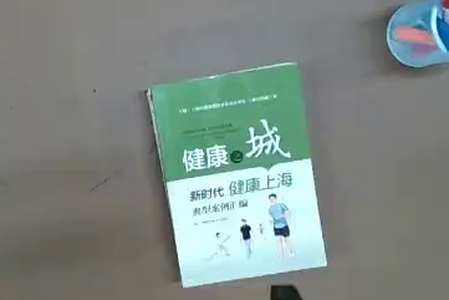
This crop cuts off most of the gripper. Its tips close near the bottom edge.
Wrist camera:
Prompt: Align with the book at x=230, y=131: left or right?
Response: right

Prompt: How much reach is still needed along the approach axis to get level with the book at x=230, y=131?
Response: about 405 mm

